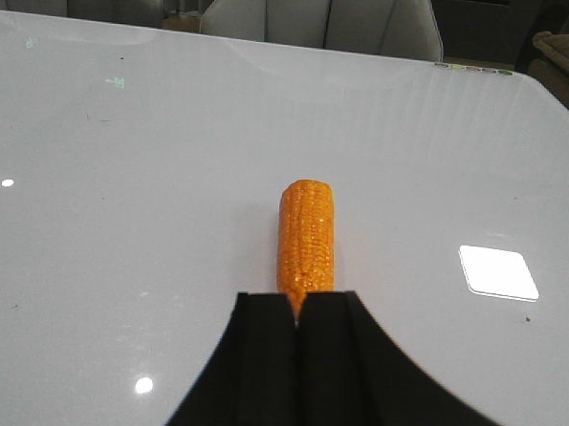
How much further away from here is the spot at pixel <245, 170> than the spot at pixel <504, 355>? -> 0.163 metres farther.
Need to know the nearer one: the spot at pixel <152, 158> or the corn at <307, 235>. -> Should be the corn at <307, 235>.
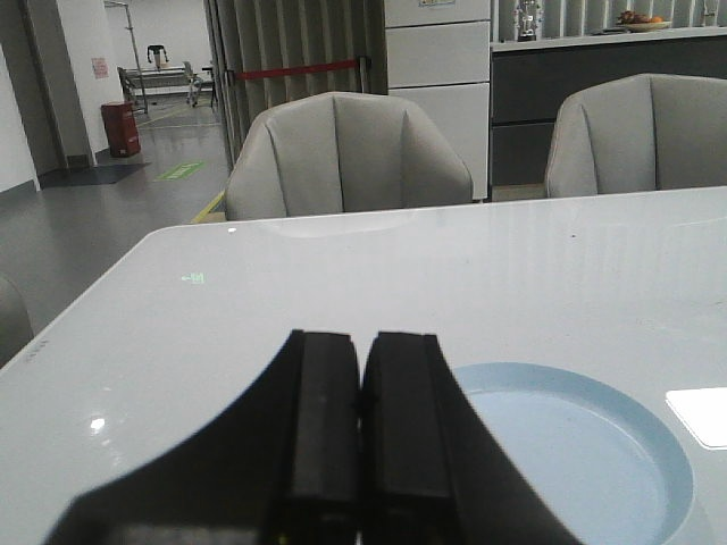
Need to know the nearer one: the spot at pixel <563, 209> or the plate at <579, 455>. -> Should be the plate at <579, 455>.
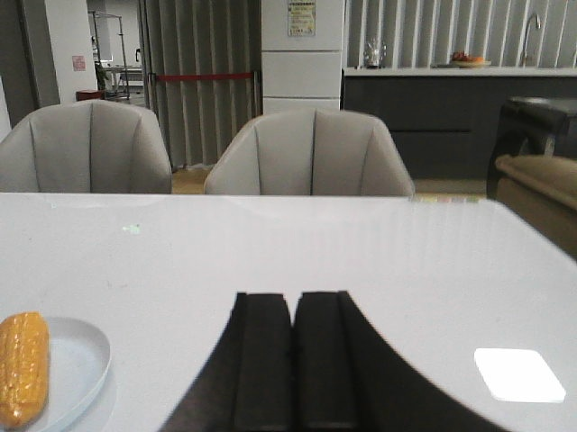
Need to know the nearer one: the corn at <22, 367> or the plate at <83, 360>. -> Should be the corn.
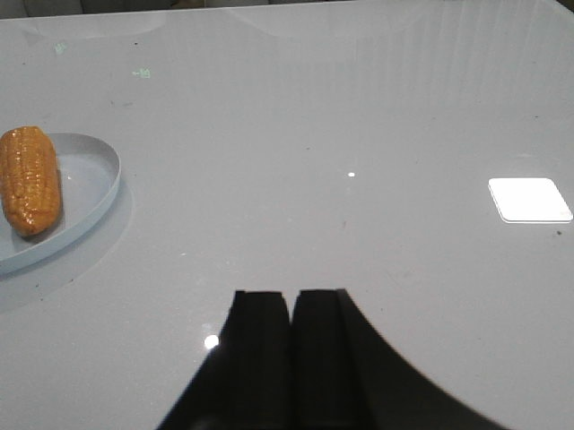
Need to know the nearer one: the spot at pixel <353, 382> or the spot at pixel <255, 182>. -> Should be the spot at pixel <353, 382>.
